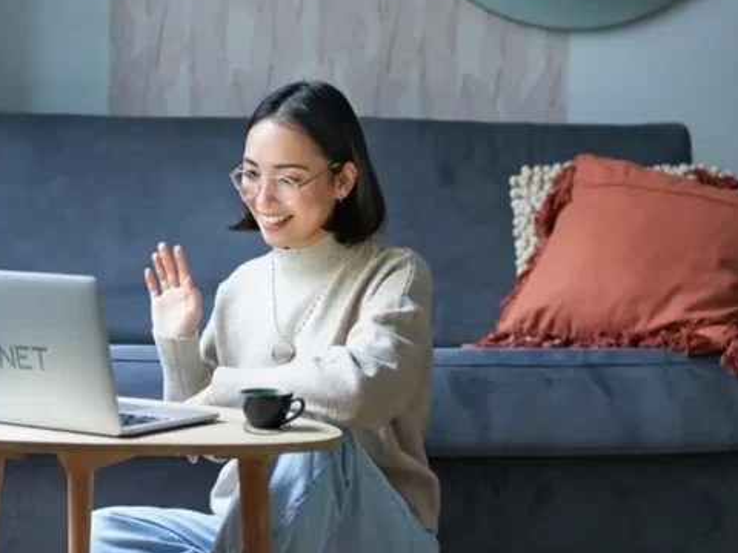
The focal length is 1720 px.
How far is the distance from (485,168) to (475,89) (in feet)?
1.33

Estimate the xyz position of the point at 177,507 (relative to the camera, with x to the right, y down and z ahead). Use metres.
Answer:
(-0.32, 0.39, 2.90)

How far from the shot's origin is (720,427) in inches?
117

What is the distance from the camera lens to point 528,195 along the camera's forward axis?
3.52 meters

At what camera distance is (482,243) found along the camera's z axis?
3515mm

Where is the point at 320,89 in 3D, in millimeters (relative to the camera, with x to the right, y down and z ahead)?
(-66, -255, 2347)

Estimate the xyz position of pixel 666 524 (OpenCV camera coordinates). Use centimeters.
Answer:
(52, 43, 301)

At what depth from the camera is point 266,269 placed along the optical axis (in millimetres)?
2478

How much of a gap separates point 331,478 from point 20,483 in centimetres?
85

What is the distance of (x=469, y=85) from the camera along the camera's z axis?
3923 mm

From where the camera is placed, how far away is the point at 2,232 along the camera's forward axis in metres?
3.37

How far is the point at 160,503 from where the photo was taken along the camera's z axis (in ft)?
9.51

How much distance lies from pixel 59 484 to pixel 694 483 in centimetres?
110

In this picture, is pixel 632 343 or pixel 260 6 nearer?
pixel 632 343

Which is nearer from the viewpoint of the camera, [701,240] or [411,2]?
[701,240]

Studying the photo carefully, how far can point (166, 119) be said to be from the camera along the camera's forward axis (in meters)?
3.54

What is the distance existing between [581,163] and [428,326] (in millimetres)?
1236

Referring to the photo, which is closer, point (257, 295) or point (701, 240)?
point (257, 295)

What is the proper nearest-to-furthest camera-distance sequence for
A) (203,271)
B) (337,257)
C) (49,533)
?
(337,257)
(49,533)
(203,271)

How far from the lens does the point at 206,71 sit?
3.82 m

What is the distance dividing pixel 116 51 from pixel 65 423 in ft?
6.47

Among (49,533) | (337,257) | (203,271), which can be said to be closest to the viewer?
(337,257)

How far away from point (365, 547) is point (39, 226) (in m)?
1.34
